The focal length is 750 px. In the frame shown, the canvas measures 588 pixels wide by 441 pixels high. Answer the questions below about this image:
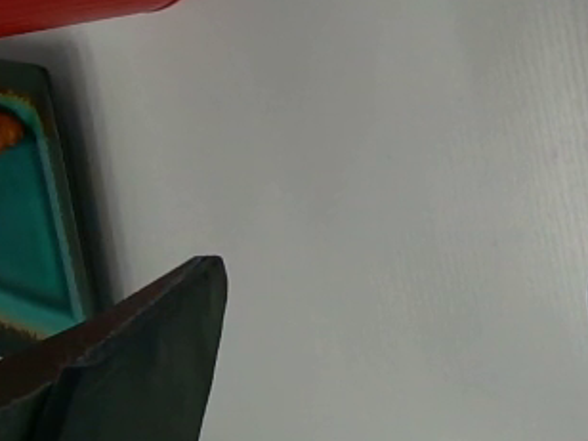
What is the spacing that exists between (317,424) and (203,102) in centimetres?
17.2

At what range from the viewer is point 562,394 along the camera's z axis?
0.289 meters

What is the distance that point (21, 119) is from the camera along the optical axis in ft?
1.425

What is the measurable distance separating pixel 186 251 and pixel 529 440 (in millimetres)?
198

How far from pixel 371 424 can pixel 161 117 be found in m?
0.182

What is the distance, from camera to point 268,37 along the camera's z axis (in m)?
0.319

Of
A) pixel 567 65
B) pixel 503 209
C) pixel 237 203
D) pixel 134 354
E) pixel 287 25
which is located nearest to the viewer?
pixel 134 354

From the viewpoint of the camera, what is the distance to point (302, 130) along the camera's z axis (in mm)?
325

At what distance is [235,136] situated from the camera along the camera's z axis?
353 mm

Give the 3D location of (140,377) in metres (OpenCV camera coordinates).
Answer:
(-0.021, 0.022, 0.110)

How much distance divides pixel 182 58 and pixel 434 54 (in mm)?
135

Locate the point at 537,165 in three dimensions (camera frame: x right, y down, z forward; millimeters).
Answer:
(88, -20, 261)

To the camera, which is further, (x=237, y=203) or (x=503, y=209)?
(x=237, y=203)

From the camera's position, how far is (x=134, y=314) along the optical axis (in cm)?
11.6

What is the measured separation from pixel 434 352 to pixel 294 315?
0.254ft

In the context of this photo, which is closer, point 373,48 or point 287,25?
point 373,48

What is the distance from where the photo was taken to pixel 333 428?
15.13 inches

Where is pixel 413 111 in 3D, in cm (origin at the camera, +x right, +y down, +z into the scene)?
(4.6, -4.2, 28.6)

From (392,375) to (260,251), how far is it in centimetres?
8.7

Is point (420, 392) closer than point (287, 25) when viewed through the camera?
No

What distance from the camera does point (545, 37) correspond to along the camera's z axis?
241 mm

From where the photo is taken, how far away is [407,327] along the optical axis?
32.8cm

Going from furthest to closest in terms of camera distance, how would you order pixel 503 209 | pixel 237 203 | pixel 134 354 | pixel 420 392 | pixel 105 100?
1. pixel 105 100
2. pixel 237 203
3. pixel 420 392
4. pixel 503 209
5. pixel 134 354
